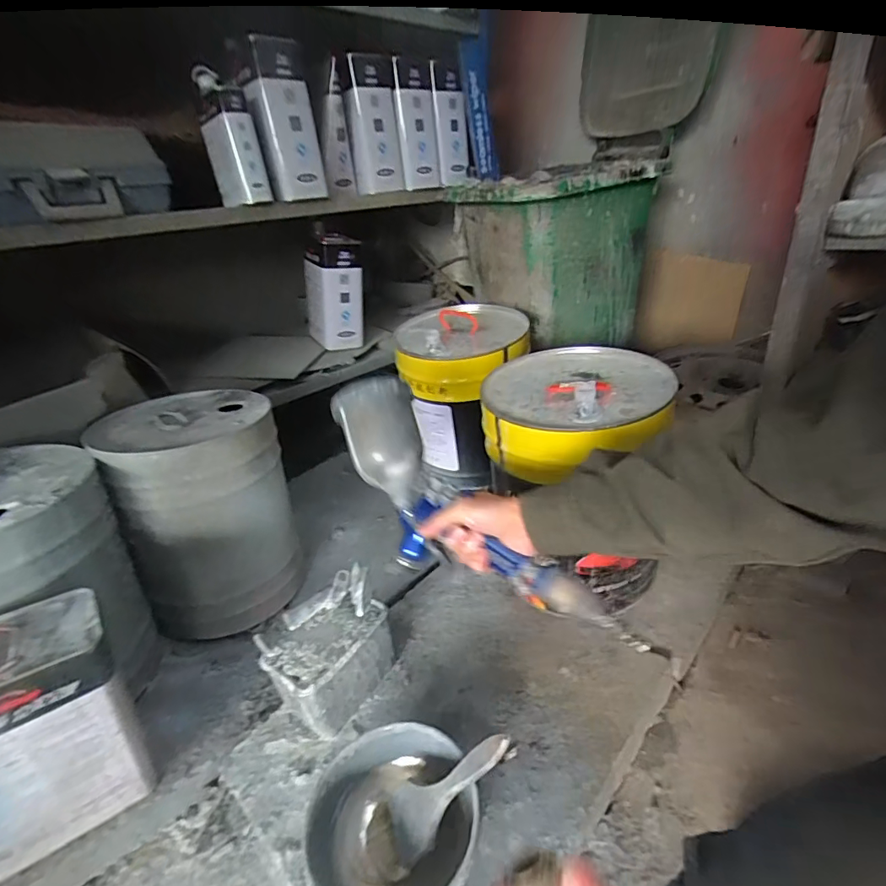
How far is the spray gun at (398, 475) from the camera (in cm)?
54.7
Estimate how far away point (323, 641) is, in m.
0.604
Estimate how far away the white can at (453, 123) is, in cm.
112.7
